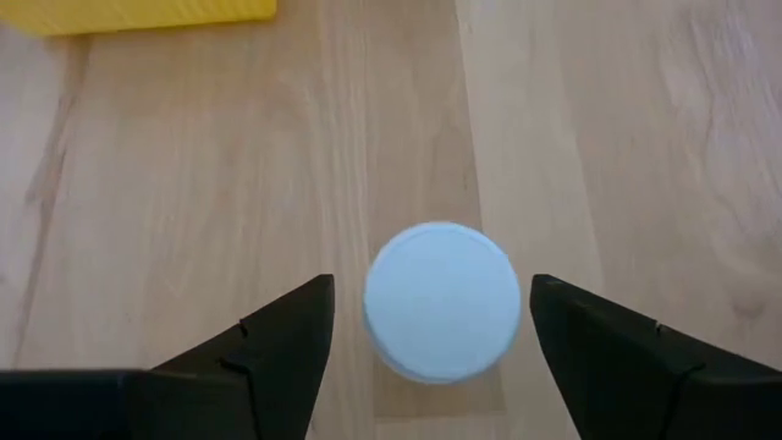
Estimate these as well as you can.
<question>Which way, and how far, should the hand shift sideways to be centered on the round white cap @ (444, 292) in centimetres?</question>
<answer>right 0.1</answer>
